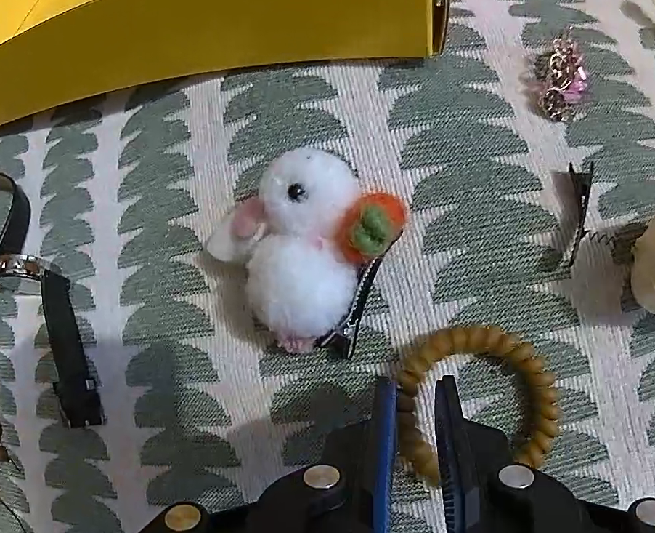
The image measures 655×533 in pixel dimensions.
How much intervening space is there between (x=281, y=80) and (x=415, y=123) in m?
0.058

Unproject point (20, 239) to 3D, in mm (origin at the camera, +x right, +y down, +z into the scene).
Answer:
(-170, -15, 204)

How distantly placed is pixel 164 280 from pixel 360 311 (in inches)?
3.37

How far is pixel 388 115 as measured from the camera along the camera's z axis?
16.0 cm

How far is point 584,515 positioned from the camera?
0.209 feet

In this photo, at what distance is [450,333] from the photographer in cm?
14.2

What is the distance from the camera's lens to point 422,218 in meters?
0.152

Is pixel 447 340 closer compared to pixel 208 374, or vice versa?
pixel 447 340

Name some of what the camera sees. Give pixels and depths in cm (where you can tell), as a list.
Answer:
- mustard coil hair tie (479, 394)
- yellow box (183, 7): 14.2 cm
- patterned tabletop (487, 118): 15.4 cm

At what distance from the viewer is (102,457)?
6.54 inches

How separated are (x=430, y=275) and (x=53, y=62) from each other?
0.197m

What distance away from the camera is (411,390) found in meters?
0.142

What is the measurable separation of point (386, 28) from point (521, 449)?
0.153 metres

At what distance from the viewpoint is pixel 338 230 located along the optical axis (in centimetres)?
12.9

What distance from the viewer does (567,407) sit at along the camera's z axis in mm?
129

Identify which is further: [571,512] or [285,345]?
[285,345]

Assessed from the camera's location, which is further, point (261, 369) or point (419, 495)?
point (261, 369)

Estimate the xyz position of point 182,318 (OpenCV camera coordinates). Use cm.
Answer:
(-5.7, 2.0, 17.0)
